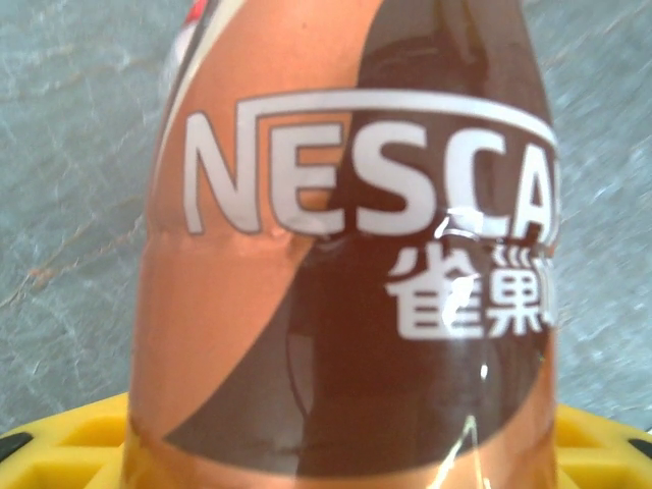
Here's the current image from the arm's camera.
- Is it the spot at pixel (115,150) or the spot at pixel (324,392) that's closer to the camera?
A) the spot at pixel (115,150) B) the spot at pixel (324,392)
- B) the spot at pixel (324,392)
- Which is nearer to the camera, would you say: the spot at pixel (62,380) or the spot at pixel (578,118)?
A) the spot at pixel (578,118) B) the spot at pixel (62,380)
- B) the spot at pixel (62,380)
- So how far away from us is the spot at pixel (569,304) in this picture?
A) 8.7 inches B) 4.7 inches
- A) 8.7 inches
- Given 22 inches, is the spot at pixel (623,125) nearer the camera than that?
A) Yes B) No
- A) Yes
- How far is the spot at pixel (67,312) from me, looking through this camera?
A) 7.1 inches B) 3.4 inches
- A) 7.1 inches
